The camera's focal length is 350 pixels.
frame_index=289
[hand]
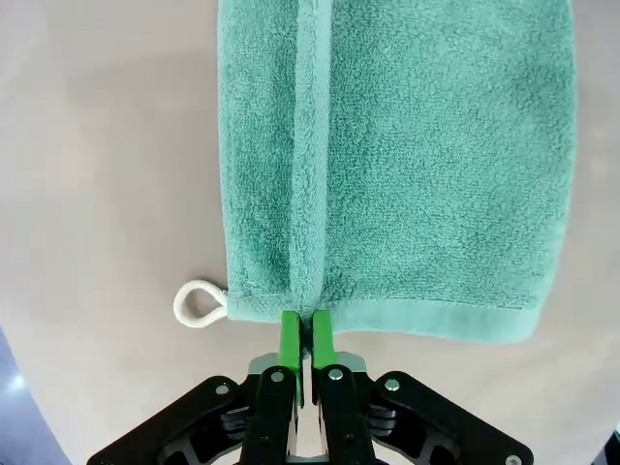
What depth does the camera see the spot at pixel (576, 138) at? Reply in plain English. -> Looks like 5.9 inches.
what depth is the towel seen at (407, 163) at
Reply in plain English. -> Roughly 6.0 inches from the viewpoint.
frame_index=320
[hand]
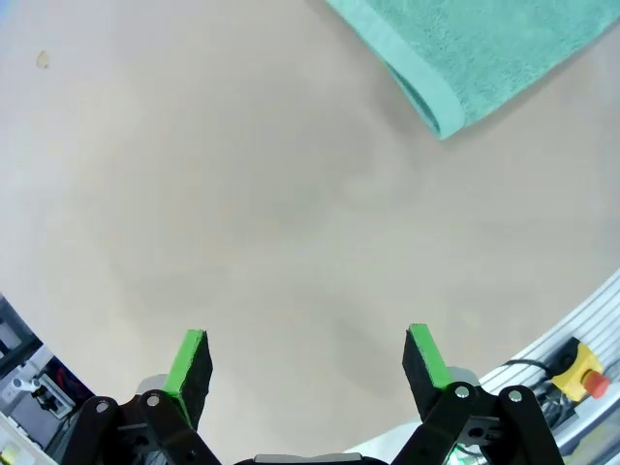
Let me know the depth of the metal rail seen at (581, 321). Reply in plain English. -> The camera is 17.1 inches from the metal rail seen at (581, 321).
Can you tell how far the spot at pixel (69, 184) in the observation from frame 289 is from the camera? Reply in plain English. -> Around 6.3 inches.
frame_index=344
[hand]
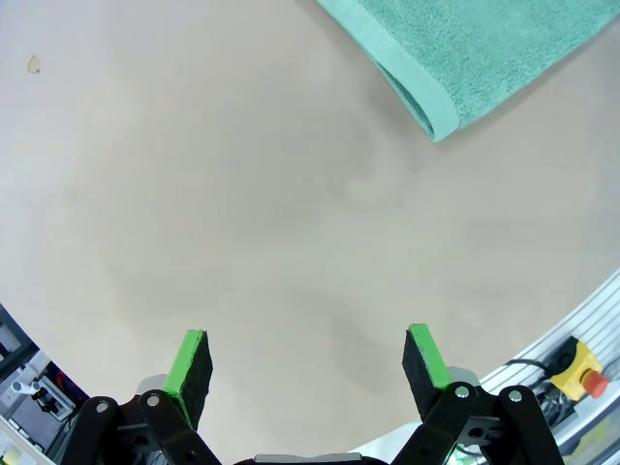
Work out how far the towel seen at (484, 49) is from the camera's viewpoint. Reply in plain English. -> 7.9 inches, roughly.
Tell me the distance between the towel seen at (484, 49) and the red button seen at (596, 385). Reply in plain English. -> The distance is about 19.5 inches.
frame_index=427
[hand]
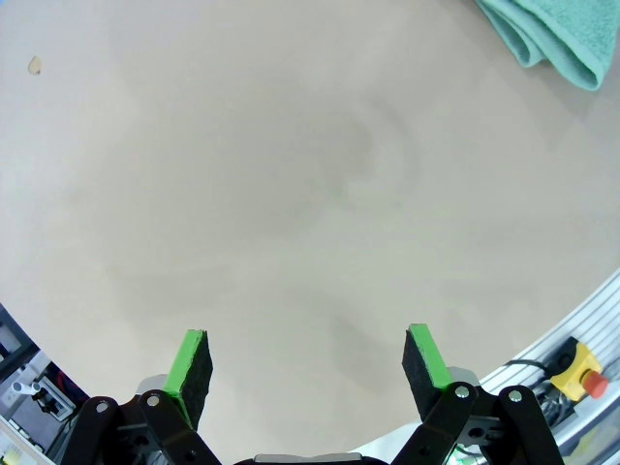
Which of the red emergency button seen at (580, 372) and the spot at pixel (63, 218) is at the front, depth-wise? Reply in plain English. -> the spot at pixel (63, 218)
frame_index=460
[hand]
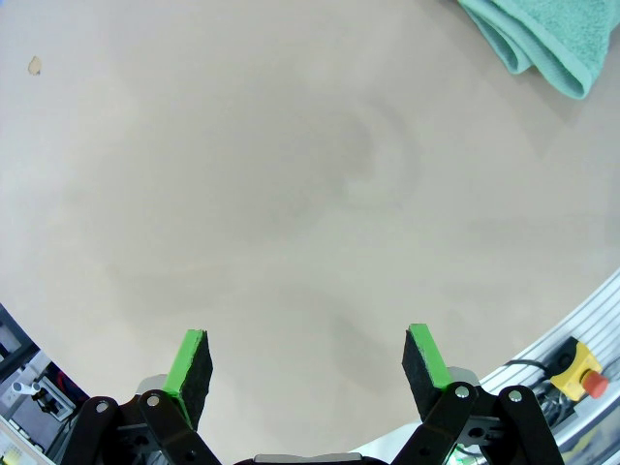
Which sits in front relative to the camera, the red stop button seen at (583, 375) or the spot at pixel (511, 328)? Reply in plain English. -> The spot at pixel (511, 328) is closest.
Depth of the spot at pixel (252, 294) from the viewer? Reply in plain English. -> Depth: 10.8 inches.
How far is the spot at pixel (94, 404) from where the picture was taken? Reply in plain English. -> Approximately 3.4 inches.
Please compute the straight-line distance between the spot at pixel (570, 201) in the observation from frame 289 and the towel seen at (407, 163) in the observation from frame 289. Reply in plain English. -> About 4.2 inches, straight-line.
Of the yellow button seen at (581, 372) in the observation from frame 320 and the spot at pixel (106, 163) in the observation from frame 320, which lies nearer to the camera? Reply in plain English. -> The spot at pixel (106, 163) in the observation from frame 320 is nearer.
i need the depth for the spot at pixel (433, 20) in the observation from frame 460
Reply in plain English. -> It's 7.8 inches away.
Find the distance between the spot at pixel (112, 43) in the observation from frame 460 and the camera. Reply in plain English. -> It's 8.1 inches away.
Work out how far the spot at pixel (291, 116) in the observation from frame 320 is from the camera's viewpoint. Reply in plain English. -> 9.0 inches.
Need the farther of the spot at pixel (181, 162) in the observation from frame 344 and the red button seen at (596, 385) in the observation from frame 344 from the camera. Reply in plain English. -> The red button seen at (596, 385) in the observation from frame 344 is further away.
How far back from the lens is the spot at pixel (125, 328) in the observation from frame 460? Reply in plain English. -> The spot at pixel (125, 328) in the observation from frame 460 sits about 11.5 inches away.
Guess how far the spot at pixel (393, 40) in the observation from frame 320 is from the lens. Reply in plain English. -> The depth is 8.2 inches.
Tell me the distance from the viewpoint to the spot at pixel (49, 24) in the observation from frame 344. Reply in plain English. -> Around 7.7 inches.
